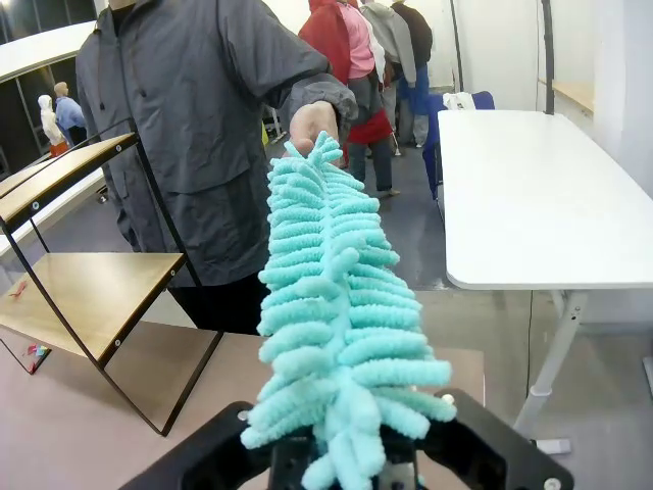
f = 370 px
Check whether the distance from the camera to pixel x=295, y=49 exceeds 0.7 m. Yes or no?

No

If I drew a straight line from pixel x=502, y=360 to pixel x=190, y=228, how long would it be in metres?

1.257 m

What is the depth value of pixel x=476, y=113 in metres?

1.351 m

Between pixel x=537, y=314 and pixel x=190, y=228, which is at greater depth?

Pixel x=537, y=314

